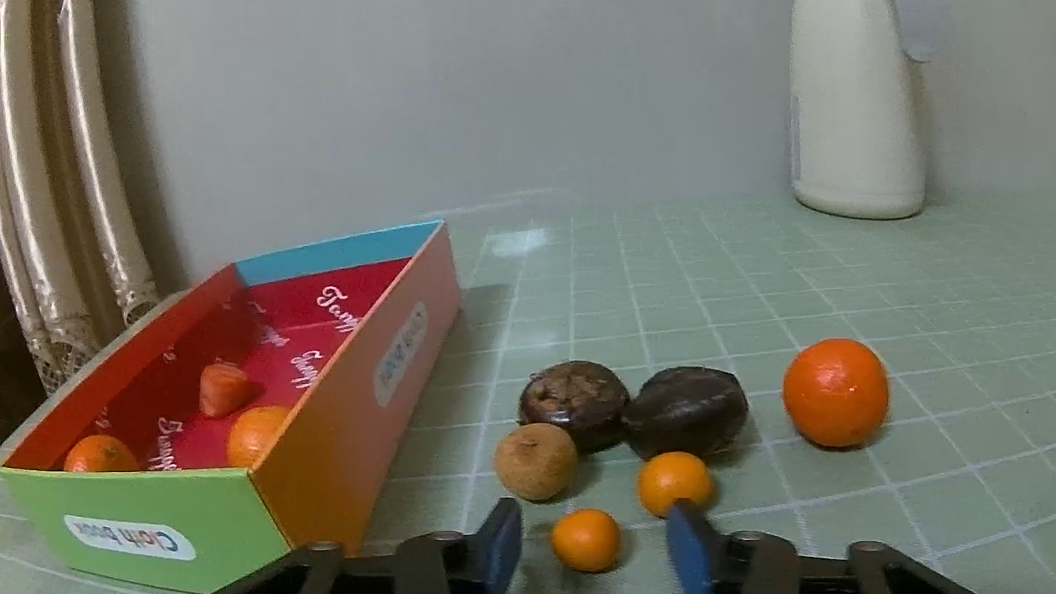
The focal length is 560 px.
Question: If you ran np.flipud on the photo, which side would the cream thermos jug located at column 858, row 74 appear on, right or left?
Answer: Right

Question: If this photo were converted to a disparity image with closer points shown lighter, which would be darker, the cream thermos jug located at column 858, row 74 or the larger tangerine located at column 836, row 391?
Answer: The cream thermos jug

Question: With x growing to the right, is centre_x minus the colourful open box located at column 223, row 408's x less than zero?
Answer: No

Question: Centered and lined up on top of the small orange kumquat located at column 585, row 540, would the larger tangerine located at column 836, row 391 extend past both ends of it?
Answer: Yes

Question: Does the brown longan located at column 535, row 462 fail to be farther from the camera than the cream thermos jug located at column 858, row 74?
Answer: Yes

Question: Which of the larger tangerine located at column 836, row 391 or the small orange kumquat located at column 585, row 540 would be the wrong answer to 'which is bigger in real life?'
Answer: The small orange kumquat

